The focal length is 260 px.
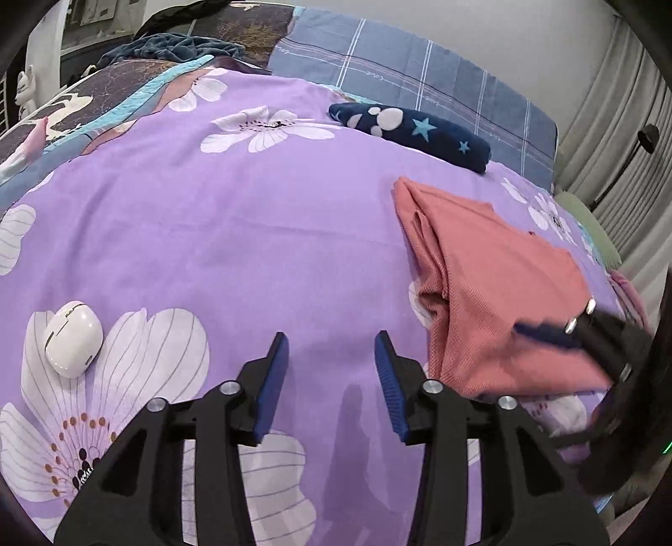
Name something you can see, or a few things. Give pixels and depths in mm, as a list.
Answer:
- purple floral bedspread (260, 235): 191 mm

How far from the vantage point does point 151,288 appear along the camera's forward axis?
5.55 inches

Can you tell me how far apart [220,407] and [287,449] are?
0.06 metres

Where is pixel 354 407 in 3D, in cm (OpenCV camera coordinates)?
(1.2, 7.2, 12.8)

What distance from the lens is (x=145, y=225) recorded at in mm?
172

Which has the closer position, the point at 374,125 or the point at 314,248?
the point at 314,248

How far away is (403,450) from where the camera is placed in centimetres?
11.7

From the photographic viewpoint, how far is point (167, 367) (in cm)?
11.4

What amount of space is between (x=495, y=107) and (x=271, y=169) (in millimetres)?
1229

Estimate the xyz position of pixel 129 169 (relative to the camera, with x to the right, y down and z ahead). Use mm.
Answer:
(-242, -125, 218)

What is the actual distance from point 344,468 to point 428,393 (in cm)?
7.2

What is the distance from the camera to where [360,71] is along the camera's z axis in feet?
2.44

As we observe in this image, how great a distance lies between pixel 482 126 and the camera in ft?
2.90

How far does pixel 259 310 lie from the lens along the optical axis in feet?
0.50

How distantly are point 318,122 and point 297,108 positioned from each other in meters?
0.09

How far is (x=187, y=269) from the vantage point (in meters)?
0.16

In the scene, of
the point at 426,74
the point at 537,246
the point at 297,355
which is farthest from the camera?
the point at 426,74

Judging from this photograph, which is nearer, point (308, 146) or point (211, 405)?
point (211, 405)
